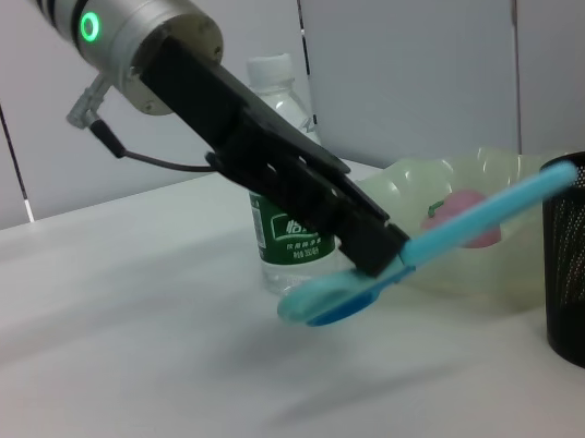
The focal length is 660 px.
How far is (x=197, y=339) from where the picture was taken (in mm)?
460

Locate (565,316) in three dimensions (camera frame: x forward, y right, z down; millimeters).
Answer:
(365, 150, 54)

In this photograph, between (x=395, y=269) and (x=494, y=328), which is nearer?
(x=395, y=269)

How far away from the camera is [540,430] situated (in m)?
0.32

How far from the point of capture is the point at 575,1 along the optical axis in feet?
1.67

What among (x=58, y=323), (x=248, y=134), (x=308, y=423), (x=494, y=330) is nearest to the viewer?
(x=248, y=134)

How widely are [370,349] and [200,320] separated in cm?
13.7

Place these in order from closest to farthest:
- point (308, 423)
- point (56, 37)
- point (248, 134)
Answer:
point (248, 134)
point (308, 423)
point (56, 37)

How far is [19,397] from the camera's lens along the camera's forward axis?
422 mm

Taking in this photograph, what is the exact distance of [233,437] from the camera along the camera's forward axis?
0.35 m

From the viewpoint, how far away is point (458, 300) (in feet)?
1.51

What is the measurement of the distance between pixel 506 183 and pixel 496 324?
7.56 inches

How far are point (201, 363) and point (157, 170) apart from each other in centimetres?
49.1

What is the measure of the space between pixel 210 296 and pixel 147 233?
0.657 ft

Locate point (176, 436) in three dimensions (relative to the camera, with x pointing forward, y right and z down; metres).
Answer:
(0.360, -0.062, 0.116)

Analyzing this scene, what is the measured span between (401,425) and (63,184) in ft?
2.01

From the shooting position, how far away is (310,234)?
0.48 metres

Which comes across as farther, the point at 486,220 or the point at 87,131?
the point at 87,131

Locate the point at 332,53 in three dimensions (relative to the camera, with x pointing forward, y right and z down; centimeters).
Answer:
(85.7, 5.2, -21.5)

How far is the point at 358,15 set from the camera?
78.0 cm

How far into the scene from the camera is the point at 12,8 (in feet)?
2.46

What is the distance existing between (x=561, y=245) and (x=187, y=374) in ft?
0.77

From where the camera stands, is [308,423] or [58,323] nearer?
[308,423]
